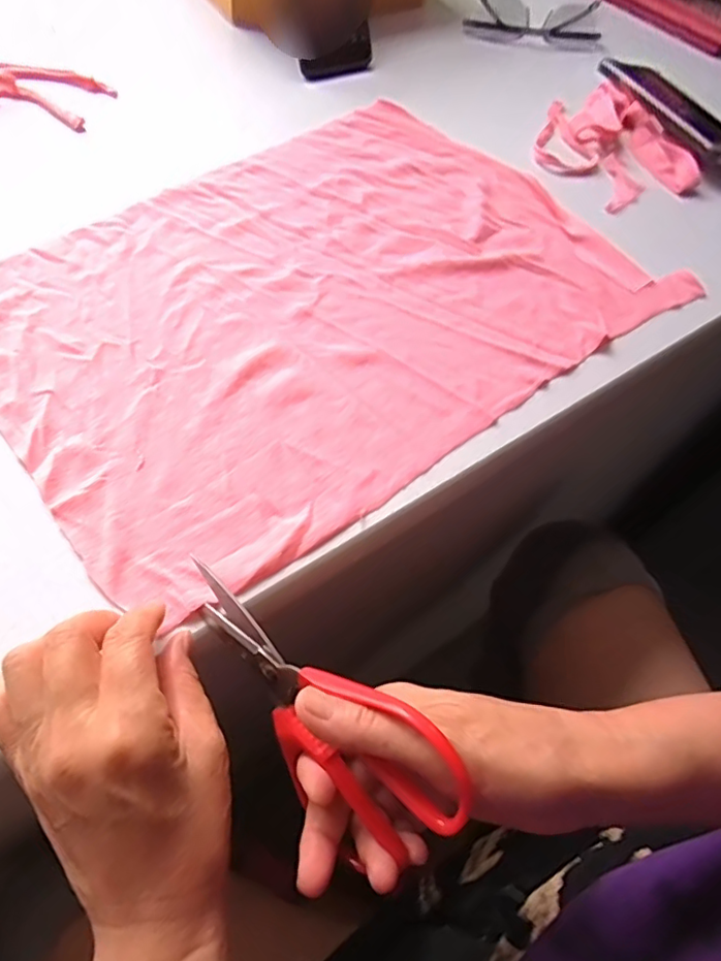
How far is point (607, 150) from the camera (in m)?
0.504
